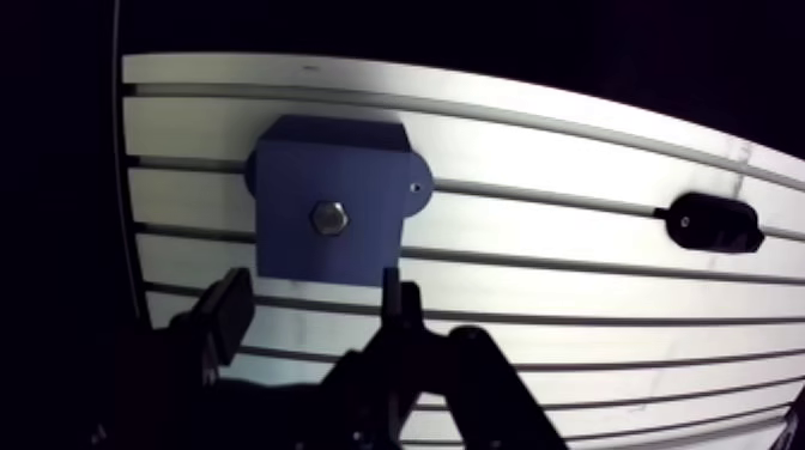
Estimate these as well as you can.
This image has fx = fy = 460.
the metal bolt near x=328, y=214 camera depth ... 222 millimetres
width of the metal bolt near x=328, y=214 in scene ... 18 millimetres
